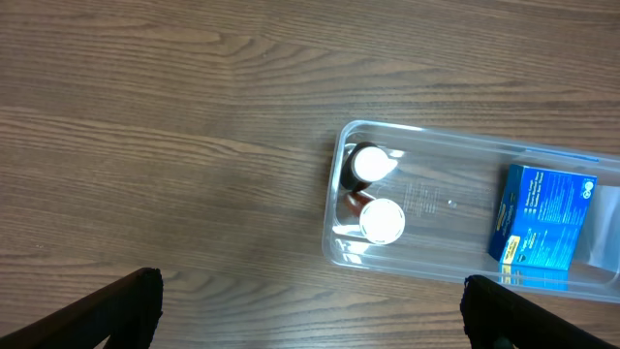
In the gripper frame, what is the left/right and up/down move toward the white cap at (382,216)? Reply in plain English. Aligning the claw with the white cap at (382,216) in the end effector's frame takes 5.3 centimetres right and 5.9 centimetres down.
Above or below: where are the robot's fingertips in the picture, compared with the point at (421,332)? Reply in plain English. The robot's fingertips appear above the point at (421,332) in the picture.
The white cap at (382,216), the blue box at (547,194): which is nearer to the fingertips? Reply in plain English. Go with the white cap.
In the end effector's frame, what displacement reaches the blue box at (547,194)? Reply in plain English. The fingertips will meet the blue box at (547,194) after a gripper-frame move of 26.0 centimetres right, 9.7 centimetres down and 22.9 centimetres forward.
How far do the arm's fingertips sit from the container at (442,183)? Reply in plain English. About 32.8 centimetres from the container at (442,183).
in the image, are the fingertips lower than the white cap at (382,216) Yes.
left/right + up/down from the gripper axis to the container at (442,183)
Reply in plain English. Move the gripper 15.9 centimetres right and 10.5 centimetres down.
